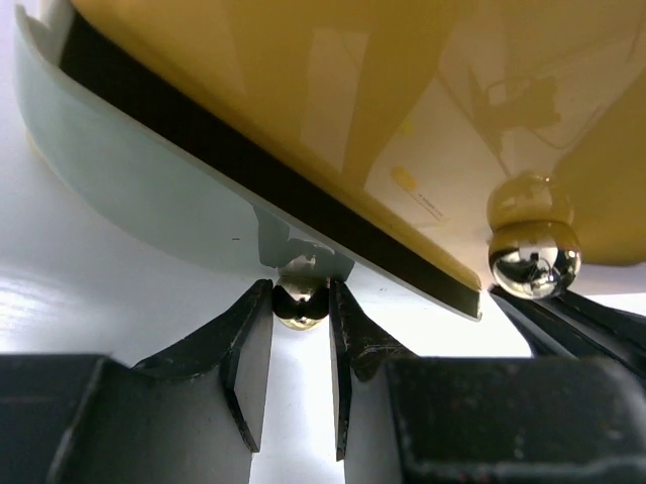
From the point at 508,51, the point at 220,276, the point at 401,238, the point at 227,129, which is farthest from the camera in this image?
the point at 220,276

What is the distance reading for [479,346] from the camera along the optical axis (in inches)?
11.69

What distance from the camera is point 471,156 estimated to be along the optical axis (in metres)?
0.085

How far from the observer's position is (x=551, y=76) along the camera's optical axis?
63 mm

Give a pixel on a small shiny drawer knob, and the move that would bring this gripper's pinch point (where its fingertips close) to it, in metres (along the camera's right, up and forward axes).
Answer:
(300, 303), offset (0.000, -0.003, -0.011)

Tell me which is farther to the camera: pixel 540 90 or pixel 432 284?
pixel 432 284

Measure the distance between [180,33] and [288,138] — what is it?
0.030 m

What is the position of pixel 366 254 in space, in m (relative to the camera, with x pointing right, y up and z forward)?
(0.016, -0.003, 0.124)

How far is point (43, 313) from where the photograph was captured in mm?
134

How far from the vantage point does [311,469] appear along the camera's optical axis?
0.772 feet

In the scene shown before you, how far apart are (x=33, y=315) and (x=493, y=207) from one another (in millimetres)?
148

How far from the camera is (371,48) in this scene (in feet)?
0.207

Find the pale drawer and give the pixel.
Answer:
[131,183]

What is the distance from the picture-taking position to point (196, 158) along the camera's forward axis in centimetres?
8.3

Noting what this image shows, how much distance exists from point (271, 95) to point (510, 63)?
4.1 centimetres

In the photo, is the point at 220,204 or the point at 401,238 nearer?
the point at 220,204

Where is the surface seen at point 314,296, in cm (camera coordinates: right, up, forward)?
(0.0, -1.8, 13.9)

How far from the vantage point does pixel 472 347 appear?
0.293 meters

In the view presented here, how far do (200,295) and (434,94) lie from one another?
146 mm
